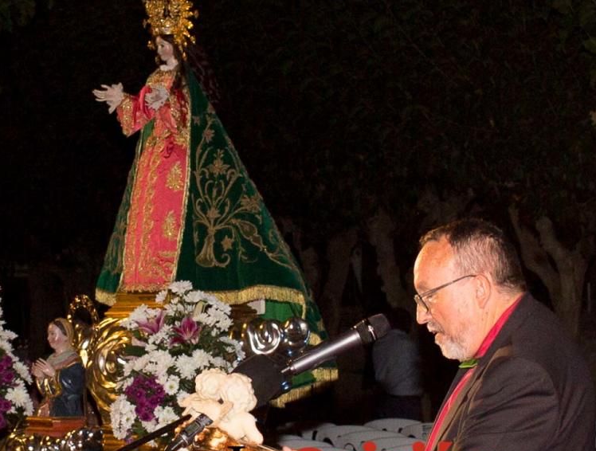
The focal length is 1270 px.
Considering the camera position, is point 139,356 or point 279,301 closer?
point 139,356

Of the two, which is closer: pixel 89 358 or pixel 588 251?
pixel 89 358

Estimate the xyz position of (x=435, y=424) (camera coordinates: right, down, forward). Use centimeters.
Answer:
(42, 60, 386)

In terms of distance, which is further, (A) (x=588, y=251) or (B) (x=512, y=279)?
(A) (x=588, y=251)

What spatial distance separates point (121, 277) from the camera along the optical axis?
28.7 feet

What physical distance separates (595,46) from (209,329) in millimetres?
3323

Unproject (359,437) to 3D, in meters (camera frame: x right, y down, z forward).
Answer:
(0.49, 1.67, 9.98)

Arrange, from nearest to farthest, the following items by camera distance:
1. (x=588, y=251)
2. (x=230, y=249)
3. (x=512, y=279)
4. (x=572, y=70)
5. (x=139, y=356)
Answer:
(x=512, y=279), (x=139, y=356), (x=230, y=249), (x=572, y=70), (x=588, y=251)

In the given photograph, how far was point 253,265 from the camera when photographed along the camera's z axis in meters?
8.58

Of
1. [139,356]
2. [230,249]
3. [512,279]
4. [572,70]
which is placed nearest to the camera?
[512,279]

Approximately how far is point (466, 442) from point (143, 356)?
3.83 m

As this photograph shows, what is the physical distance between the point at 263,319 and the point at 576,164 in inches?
213

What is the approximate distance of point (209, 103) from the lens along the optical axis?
8.96 metres

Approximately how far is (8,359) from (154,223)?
134 centimetres

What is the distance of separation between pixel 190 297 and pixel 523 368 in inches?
154

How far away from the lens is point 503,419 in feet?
10.9

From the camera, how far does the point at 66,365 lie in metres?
8.06

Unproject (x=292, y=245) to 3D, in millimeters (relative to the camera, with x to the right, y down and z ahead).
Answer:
(-98, 370, 24001)

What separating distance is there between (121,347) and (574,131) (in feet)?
19.7

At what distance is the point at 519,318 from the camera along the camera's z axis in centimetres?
355

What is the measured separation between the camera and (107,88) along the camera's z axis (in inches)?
338

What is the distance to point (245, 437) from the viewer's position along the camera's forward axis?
3.84 m

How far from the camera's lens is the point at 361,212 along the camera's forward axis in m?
18.0
